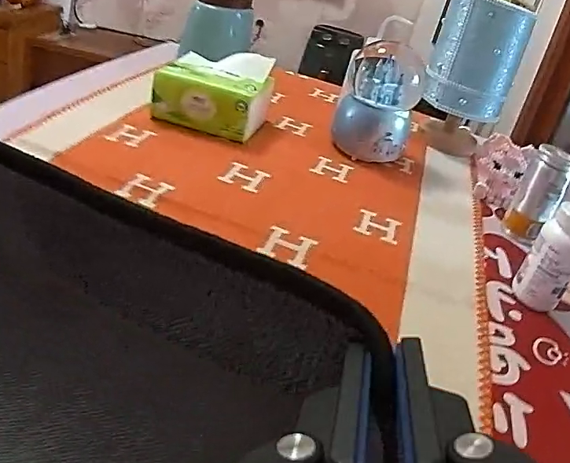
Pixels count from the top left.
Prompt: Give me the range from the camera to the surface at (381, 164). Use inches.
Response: Estimated at 24 inches.

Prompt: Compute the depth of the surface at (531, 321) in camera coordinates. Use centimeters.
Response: About 40 centimeters from the camera.

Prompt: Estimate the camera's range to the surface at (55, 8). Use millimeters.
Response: Roughly 2135 millimeters from the viewpoint.

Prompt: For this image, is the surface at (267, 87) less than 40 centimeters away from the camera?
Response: no

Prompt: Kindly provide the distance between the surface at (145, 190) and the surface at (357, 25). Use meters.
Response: Roughly 1.78 meters in a straight line.

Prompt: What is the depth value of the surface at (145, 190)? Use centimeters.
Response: It's 45 centimeters away.

